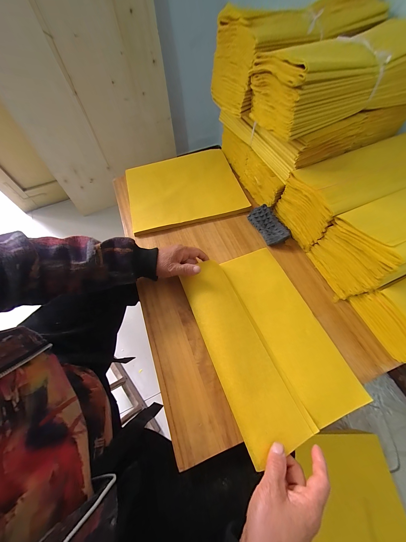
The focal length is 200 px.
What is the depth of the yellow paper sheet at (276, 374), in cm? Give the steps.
Endpoints: (205, 261), (314, 435)
Physical span ≈ 36.8 cm
Span in the image = √((314 − 205)² + (435 − 261)²) = 205 px
Depth = focal length × physical span ÷ span in the image = 200 × 36.8 ÷ 205 = 35.9 cm
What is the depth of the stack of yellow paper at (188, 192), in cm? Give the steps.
Endpoints: (128, 203), (236, 178)
Physical span ≈ 30.1 cm
Span in the image = √((236 − 128)² + (203 − 178)²) = 111 px
Depth = focal length × physical span ÷ span in the image = 200 × 30.1 ÷ 111 = 54.2 cm
